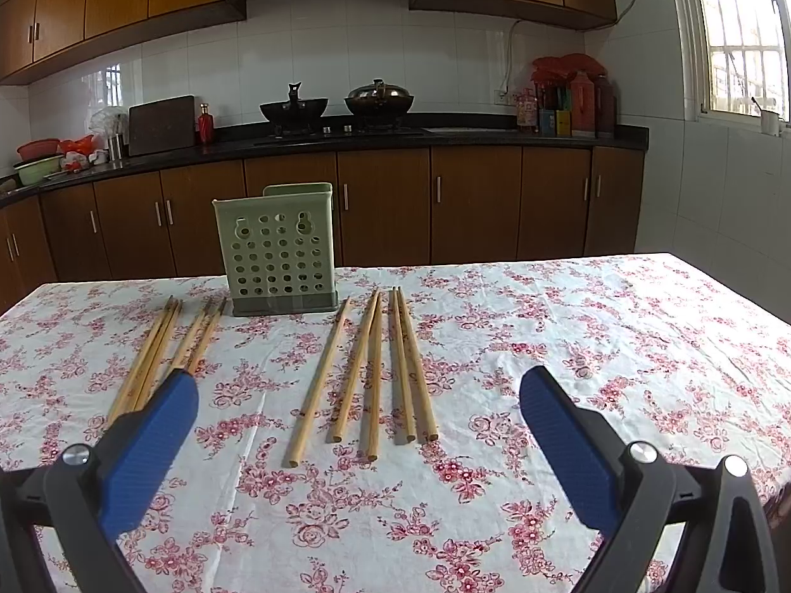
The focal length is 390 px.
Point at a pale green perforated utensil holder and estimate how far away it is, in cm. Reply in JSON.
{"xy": [278, 236], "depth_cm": 41.8}
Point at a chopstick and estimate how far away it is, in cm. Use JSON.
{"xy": [310, 404], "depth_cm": 29.7}
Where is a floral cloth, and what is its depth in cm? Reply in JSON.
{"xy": [437, 555], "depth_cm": 17.1}
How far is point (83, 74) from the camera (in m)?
1.729
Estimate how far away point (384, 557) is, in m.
0.173
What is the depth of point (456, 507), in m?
0.203
